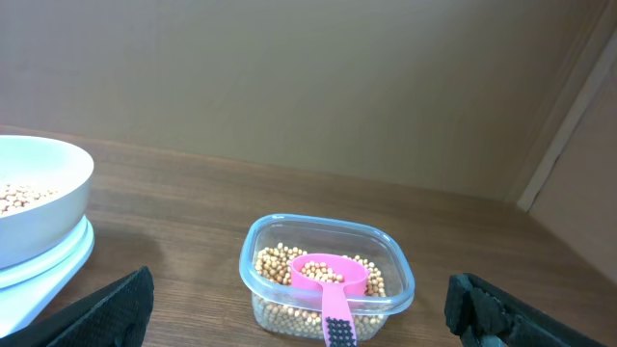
How far ahead of the fingertips is the pink scoop, measured along the gripper's pointing direction, in centimeters? No need to be exact. about 9 cm
Please say if the white scale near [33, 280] is on the left or right of the tool. left
If I want the fingers aimed exactly at the pink scoop, how do I shift them without going forward, in centimeters? No need to be exact. 2 cm to the right, 11 cm down
For alignment with the white bowl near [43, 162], what lateral step should the arm take, in centimeters? No need to be exact. 29 cm to the left
Determine if the end effector, advanced 10 cm along its pointing direction, would still be short of the white bowl. True or false? true
How far is the white scale in front of your fingers, counting only the gripper's forward direction, in centimeters? No need to be exact. about 13 cm
